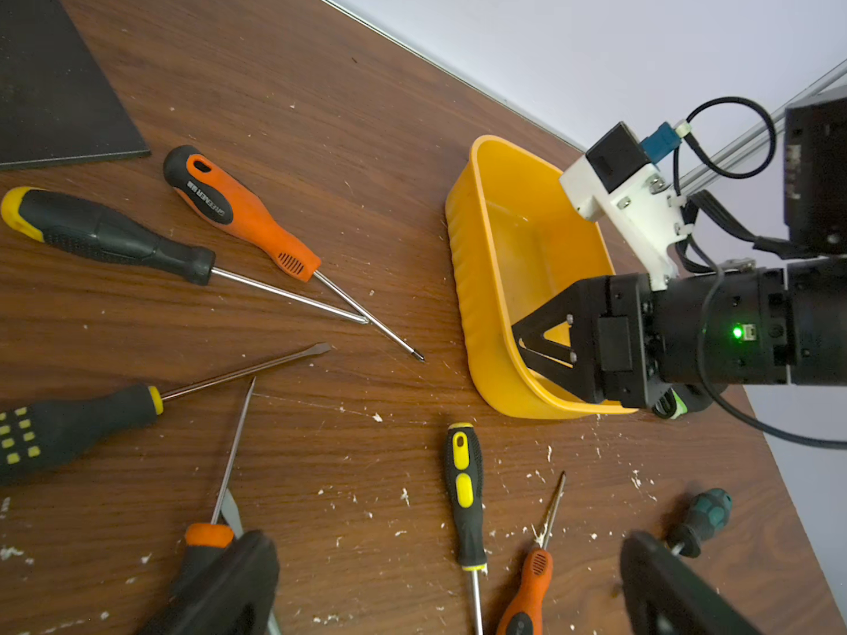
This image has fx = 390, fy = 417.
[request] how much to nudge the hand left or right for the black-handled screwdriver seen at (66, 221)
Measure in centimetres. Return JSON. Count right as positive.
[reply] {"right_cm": -18.2}
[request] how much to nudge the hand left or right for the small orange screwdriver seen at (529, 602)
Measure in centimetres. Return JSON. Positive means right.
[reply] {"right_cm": 5.5}
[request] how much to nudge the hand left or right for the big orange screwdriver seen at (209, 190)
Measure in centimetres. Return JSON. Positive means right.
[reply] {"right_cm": -13.9}
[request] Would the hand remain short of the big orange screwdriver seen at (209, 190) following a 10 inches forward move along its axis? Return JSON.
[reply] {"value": false}
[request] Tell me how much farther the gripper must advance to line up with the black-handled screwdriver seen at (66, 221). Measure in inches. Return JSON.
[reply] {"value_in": 4.9}
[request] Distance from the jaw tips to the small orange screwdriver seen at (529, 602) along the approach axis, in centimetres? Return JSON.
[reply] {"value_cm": 8.2}
